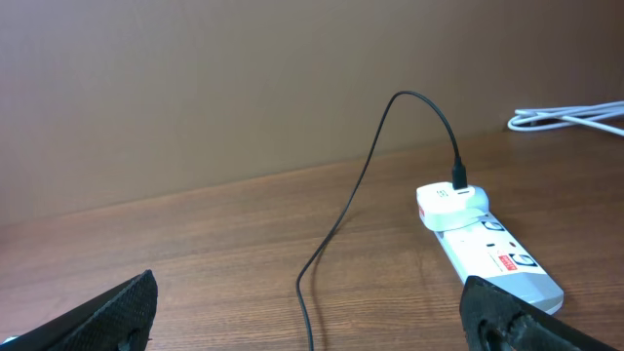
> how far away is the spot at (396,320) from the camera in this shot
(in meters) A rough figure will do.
0.29 meters
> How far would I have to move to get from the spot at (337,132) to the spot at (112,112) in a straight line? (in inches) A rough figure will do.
17 inches
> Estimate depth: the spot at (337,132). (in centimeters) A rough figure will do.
61 centimeters
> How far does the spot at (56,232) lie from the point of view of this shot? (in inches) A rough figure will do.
25 inches
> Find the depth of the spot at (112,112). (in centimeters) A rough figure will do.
61 centimeters
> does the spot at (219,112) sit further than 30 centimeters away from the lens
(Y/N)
Y
